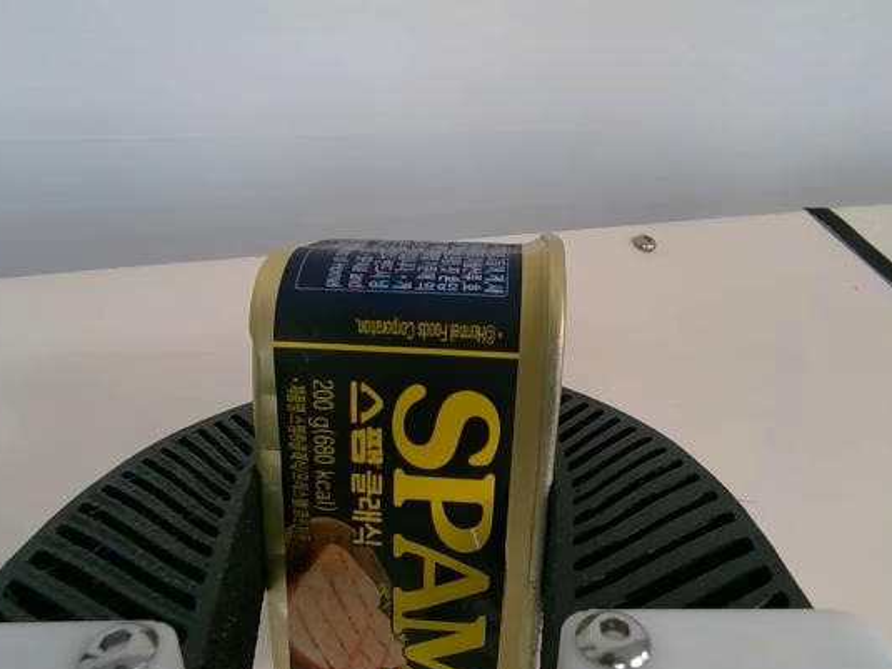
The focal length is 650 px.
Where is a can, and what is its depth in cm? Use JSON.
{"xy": [409, 366], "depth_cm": 9.7}
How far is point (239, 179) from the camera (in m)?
0.328
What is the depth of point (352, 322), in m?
0.097
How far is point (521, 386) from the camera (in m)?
0.097
